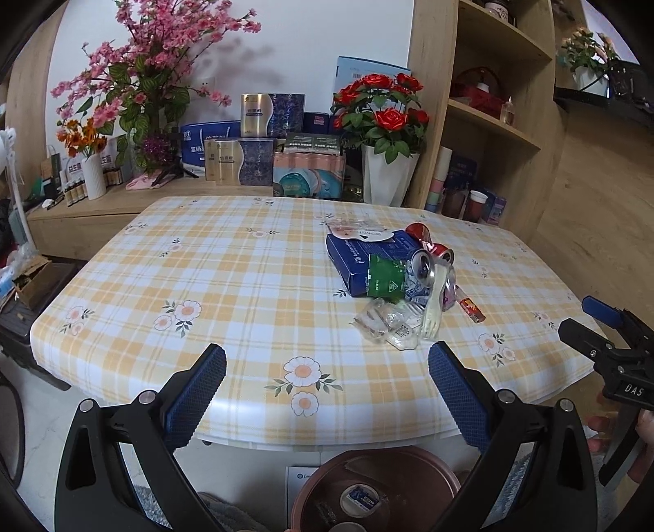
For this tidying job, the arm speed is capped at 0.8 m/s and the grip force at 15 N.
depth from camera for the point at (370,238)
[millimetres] 415 mm
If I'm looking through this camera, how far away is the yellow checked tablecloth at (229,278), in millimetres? 357 mm
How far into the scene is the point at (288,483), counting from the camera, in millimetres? 439 mm
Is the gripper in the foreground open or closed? Open
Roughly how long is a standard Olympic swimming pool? A standard Olympic swimming pool is 50 metres long.
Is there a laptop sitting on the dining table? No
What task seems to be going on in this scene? Clearing rubbish off a table
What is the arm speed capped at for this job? 0.8 m/s
